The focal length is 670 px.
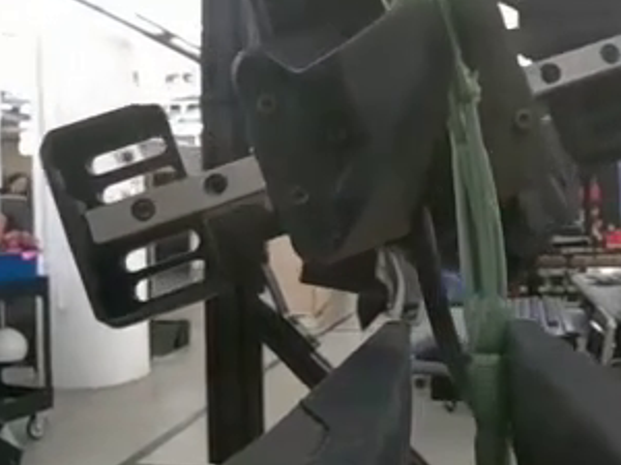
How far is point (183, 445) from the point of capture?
3309 mm

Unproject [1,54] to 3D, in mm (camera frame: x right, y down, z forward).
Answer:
(-1897, -1106, 4404)

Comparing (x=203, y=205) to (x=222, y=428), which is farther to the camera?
(x=222, y=428)

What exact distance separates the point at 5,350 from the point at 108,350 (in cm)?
70.4

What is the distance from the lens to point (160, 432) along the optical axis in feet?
11.473

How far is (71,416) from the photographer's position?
12.616 feet

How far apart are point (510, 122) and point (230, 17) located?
1.354ft

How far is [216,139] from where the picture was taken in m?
0.512

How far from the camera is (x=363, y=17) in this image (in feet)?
0.671

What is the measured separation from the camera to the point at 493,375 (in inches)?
3.88

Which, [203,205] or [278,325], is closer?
[203,205]

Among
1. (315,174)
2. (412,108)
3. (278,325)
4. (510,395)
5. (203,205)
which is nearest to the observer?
(510,395)

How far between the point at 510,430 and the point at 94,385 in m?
4.492

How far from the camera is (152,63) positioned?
4.350m

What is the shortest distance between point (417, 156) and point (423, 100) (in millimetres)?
13

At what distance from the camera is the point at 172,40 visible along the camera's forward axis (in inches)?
171.04

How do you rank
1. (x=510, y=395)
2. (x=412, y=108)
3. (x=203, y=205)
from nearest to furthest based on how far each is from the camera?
(x=510, y=395) < (x=412, y=108) < (x=203, y=205)

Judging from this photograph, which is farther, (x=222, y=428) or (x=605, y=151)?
(x=222, y=428)

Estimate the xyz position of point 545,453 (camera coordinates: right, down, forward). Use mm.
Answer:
(29, 28, 81)

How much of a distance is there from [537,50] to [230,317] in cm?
35.4

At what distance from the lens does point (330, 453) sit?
0.064 metres

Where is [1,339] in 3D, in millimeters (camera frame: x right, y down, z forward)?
(-1539, 541, 3583)

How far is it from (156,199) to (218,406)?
1.174ft
